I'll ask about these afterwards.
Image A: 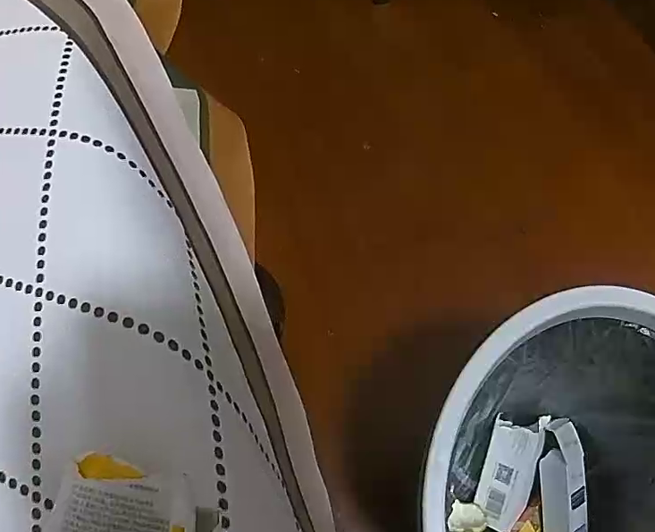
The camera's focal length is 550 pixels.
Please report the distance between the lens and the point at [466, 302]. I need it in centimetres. 58.7 centimetres
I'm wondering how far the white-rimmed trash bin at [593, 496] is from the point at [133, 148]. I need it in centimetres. 48.0 centimetres
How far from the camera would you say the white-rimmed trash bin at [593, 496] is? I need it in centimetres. 44.5 centimetres
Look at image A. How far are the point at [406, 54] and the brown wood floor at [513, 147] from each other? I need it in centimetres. 19.6 centimetres
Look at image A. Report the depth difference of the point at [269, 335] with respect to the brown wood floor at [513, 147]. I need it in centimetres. -44.7 centimetres
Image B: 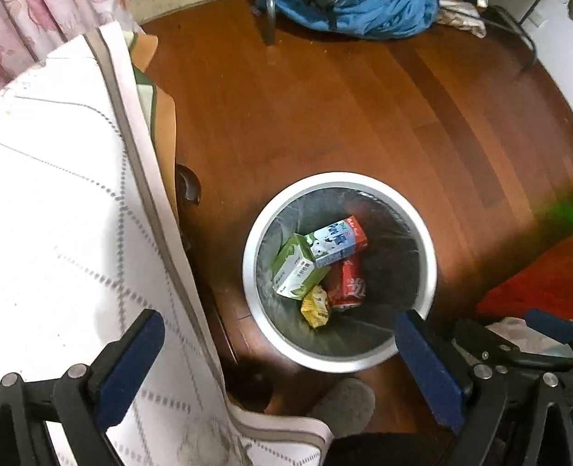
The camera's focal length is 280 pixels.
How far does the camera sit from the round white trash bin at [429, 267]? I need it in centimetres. 32.8 centimetres
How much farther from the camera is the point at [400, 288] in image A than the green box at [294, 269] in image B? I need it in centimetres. 15.9 centimetres
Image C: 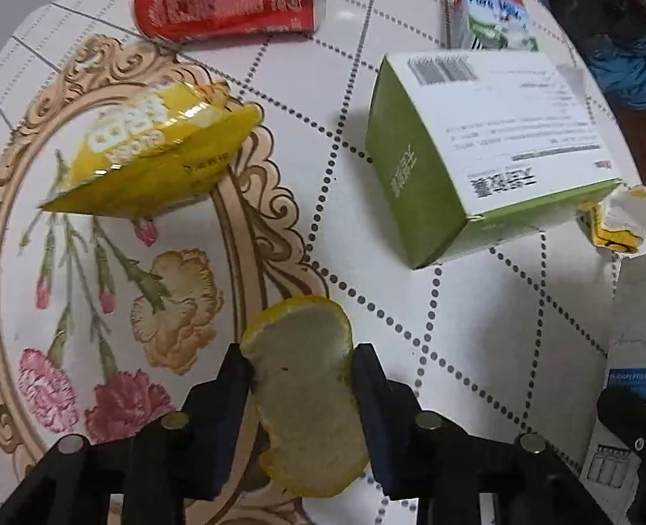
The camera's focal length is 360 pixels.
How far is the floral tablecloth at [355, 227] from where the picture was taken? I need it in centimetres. 15.0 centimetres
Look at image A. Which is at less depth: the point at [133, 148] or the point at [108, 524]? the point at [108, 524]
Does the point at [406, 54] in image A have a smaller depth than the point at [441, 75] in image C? no
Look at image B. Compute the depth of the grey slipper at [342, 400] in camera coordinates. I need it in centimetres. 47.3 centimetres
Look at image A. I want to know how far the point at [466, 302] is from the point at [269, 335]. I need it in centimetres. 41.2 centimetres
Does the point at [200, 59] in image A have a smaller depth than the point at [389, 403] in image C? no
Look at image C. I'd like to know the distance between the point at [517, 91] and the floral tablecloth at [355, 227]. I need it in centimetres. 8.7 centimetres
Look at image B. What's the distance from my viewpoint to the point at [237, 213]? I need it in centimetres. 60.3 centimetres
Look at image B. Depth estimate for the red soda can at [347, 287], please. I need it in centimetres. 43.3 centimetres
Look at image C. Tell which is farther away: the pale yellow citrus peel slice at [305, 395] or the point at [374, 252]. the point at [374, 252]
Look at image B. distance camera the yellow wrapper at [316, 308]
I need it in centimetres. 46.2 centimetres
